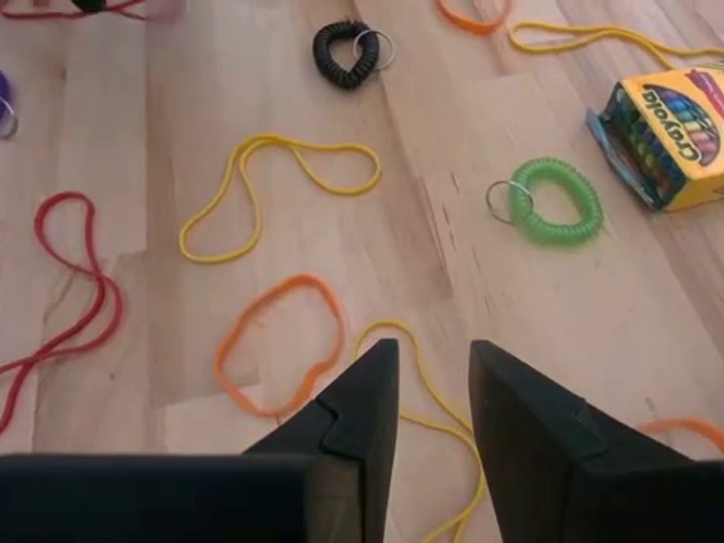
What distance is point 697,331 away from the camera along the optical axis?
0.703ft

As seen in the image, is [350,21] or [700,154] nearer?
[700,154]

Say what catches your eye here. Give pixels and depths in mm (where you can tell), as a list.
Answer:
- yellow band (436, 430)
- black coil ring (347, 55)
- green coil ring (558, 196)
- orange band (279, 340)
- yellow crayon box (715, 122): 239 mm
- red band (61, 338)

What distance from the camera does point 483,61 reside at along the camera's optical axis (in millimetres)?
302

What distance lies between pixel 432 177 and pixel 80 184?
0.608 feet

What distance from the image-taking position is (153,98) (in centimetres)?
29.3

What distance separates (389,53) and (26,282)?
236 millimetres

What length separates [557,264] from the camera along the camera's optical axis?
9.16 inches

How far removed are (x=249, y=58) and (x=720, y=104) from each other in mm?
270

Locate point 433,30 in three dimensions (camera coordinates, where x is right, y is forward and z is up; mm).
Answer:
(47, 315, 157)

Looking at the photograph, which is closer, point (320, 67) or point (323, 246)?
point (323, 246)

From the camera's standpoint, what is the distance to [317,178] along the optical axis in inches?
10.31

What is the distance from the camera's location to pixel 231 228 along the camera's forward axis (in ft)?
0.818

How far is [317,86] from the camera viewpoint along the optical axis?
11.59 inches

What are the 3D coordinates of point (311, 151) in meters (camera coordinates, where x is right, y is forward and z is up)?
(-0.027, 0.271, 0.066)

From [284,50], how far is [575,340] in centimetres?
24.3

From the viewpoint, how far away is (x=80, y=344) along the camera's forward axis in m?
0.223

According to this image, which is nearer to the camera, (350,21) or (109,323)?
(109,323)
